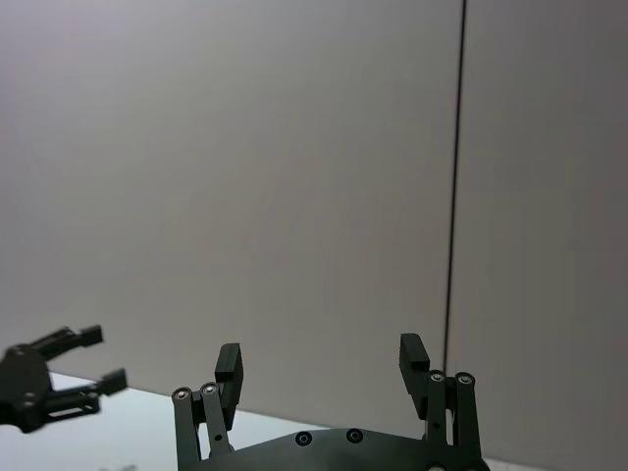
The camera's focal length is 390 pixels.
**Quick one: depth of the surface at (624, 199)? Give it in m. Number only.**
0.356

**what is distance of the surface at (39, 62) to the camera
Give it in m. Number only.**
0.578

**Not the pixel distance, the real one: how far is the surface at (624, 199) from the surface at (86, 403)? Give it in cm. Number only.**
50.3

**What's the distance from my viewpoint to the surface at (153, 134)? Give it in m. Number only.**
0.527

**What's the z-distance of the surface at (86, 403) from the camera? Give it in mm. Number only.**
307

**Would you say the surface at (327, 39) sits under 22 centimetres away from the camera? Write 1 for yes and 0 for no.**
0

